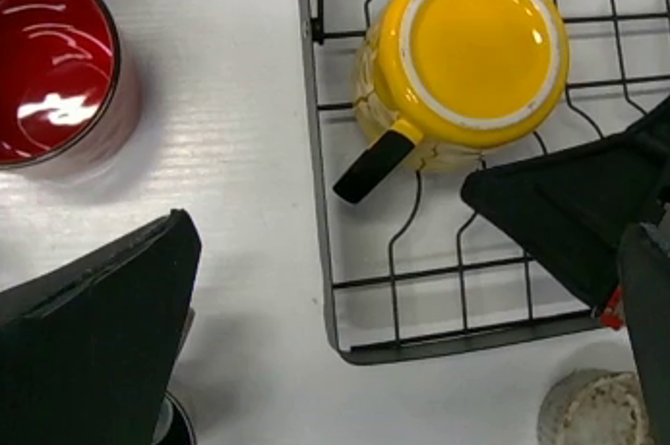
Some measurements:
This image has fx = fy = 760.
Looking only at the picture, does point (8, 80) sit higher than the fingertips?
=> Yes.
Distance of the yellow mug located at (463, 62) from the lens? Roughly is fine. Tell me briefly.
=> Estimated at 313 millimeters.
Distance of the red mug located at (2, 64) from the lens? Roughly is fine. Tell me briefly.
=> Estimated at 368 millimeters.
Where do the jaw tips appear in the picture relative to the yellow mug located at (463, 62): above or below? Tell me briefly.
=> The jaw tips appear below the yellow mug located at (463, 62) in the picture.
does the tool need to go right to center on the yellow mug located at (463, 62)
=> Yes.
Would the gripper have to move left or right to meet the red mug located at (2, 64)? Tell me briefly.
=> That's left.
